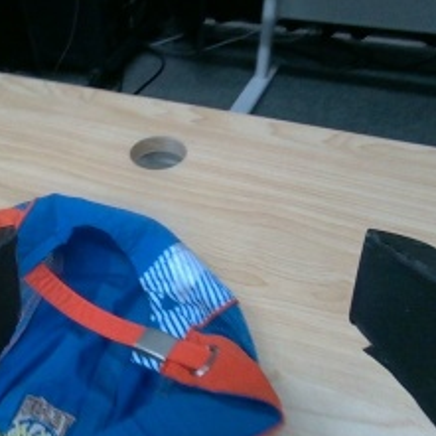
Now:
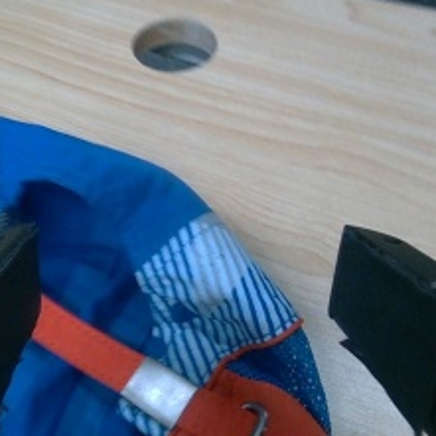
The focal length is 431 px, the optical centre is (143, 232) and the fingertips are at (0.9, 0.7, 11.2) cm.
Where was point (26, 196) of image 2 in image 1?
[72, 238]
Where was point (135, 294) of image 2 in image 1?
[139, 297]
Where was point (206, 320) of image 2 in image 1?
[181, 306]
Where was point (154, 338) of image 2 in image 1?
[152, 321]
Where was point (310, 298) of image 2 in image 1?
[249, 299]
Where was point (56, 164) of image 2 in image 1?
[93, 217]
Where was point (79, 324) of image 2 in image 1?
[105, 313]
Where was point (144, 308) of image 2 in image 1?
[145, 304]
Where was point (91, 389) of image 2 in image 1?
[114, 354]
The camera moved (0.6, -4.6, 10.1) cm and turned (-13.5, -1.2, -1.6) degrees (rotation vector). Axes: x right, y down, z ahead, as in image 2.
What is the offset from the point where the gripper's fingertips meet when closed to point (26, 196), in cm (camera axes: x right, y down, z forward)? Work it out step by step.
In image 1: (72, 238)
Lens distortion: small
Corrected for the turn = (72, 238) rotated by (13.5, 1.2, 1.6) degrees = (81, 133)
Shift in y = 133 - 196 = -63 px
Pixels from centre = 133 - 232 = -99 px
Depth = (focal length * move down - pixels from centre * move ahead) / shift = (431 * (-4.6) - (-99) * 10.1) / (-63) = (-1982.6 - (-999.9)) / (-63) = -982.7 / (-63) = 15.6 cm
Right of the camera = (x - centre x) * depth / focal length = (26 - 143) * 15.6 / 431 = -4.2 cm
Down from the camera = (y - centre y) * depth / focal length = (196 - 232) * 15.6 / 431 = -1.3 cm
Offset = (right, down, depth) - fingertips = (-4.2, -1.3, 15.6) - (0.9, 0.7, 11.2) = (-5.1, -2.0, 4.4) cm
If I closed now, would that point be between the fingertips? no
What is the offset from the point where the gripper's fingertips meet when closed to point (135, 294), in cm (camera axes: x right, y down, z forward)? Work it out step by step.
In image 1: (139, 297)
Lens distortion: small
Corrected for the turn = (139, 297) rotated by (13.5, 1.2, 1.6) degrees = (148, 195)
Shift in y = 195 - 294 = -99 px
Pixels from centre = 195 - 232 = -37 px
Depth = (focal length * move down - pixels from centre * move ahead) / shift = (431 * (-4.6) - (-37) * 10.1) / (-99) = (-1982.6 - (-373.7)) / (-99) = -1608.9 / (-99) = 16.3 cm
Right of the camera = (x - centre x) * depth / focal length = (135 - 143) * 16.3 / 431 = -0.3 cm
Down from the camera = (y - centre y) * depth / focal length = (294 - 232) * 16.3 / 431 = 2.3 cm
Offset = (right, down, depth) - fingertips = (-0.3, 2.3, 16.3) - (0.9, 0.7, 11.2) = (-1.2, 1.6, 5.1) cm
If I closed now, would that point be between the fingertips? no
